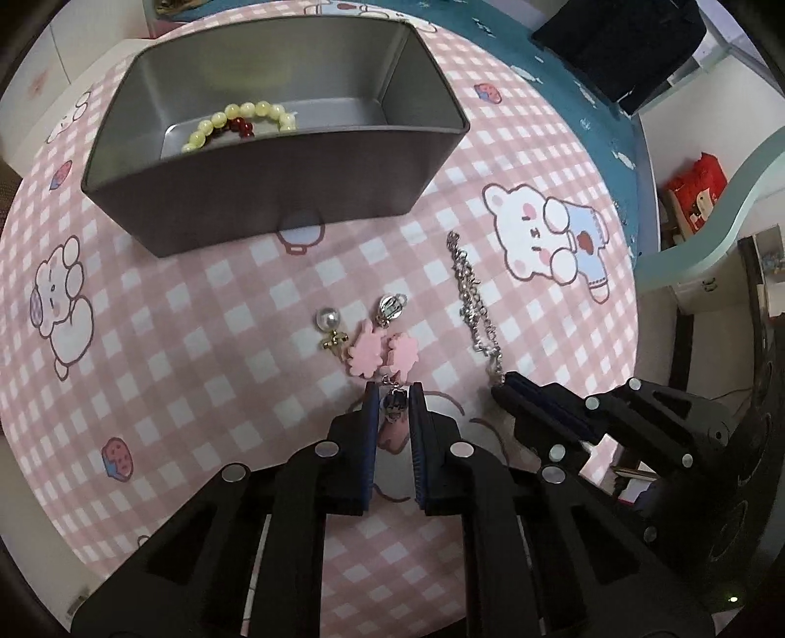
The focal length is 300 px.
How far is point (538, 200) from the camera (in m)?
0.186
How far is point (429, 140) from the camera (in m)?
0.092
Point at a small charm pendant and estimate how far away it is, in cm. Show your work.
Position in the image: (391, 304)
Edges: (380, 327), (397, 294)
Size in pixels = sqrt((397 - 380)^2 + (327 - 294)^2) = 37 px
Real size: about 1.7 cm
Depth = focal length * real size / size in pixels = 300 * 1.7 / 37 = 13.8 cm
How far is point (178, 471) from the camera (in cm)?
10.1
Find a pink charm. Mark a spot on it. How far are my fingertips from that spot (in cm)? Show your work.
Where the fingertips would meet: at (392, 394), depth: about 13.1 cm
Pink charm: at (366, 351), depth: about 13.2 cm
Ahead = object depth - fingertip depth = 13.2 - 13.1 = 0.1 cm
Right of the fingertips: about -1.1 cm
Down from the fingertips: about -1.9 cm
Total distance = sqrt(ahead^2 + right^2 + down^2) = sqrt(0.1^2 + (-1.1)^2 + (-1.9)^2) = 2.2 cm
